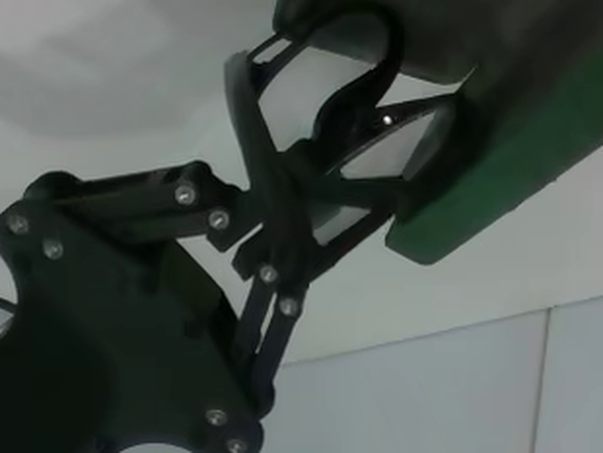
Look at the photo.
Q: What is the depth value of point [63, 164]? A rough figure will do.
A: The camera is 567 millimeters from point [63, 164].
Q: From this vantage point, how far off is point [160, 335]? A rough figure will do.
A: I'd estimate 293 millimeters.
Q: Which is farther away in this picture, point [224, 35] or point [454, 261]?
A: Farther: point [454, 261]
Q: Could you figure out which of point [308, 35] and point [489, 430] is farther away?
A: Point [489, 430] is the farther one.
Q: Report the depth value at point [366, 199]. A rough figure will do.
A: Roughly 322 millimeters.
